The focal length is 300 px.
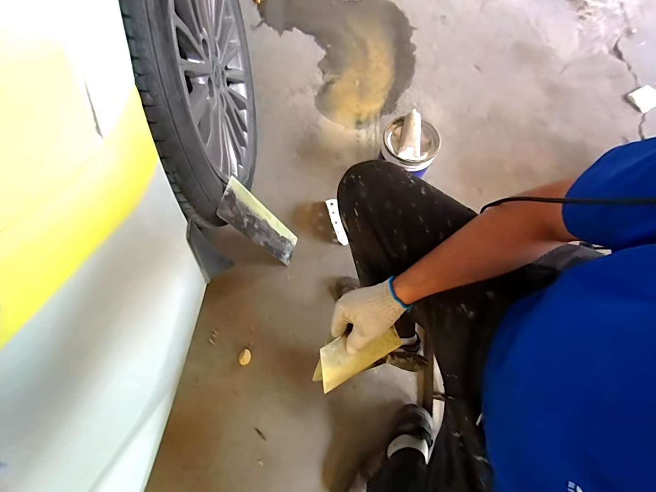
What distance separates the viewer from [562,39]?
1.097 meters

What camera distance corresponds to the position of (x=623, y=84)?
3.480 ft

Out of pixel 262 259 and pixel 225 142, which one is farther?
pixel 262 259

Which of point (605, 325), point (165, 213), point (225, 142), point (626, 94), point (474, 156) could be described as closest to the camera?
point (605, 325)

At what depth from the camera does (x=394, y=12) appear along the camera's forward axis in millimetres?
1118

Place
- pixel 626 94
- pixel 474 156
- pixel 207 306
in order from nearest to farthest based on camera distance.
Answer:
pixel 207 306, pixel 474 156, pixel 626 94

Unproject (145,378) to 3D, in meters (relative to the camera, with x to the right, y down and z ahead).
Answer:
(-0.272, 0.197, 0.455)

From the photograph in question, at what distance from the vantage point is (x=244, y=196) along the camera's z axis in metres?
0.649

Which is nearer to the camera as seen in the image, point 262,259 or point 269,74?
point 262,259

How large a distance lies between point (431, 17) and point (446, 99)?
38.2cm

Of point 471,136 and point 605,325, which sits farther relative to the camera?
point 471,136

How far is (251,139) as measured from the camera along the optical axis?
894 mm

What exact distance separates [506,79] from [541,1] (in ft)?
1.374

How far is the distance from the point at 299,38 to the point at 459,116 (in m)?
0.620

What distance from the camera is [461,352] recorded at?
1.435 feet

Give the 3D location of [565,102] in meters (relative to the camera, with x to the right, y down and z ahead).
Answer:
(0.787, -0.477, 1.009)

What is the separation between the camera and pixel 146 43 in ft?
1.213

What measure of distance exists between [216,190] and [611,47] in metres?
1.477

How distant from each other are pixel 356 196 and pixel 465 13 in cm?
112.1

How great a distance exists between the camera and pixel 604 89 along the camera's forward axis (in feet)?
3.418

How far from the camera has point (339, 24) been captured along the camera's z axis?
1.081 metres

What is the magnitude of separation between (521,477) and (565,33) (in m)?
1.458

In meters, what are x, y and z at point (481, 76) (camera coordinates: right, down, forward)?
(0.528, -0.583, 1.044)
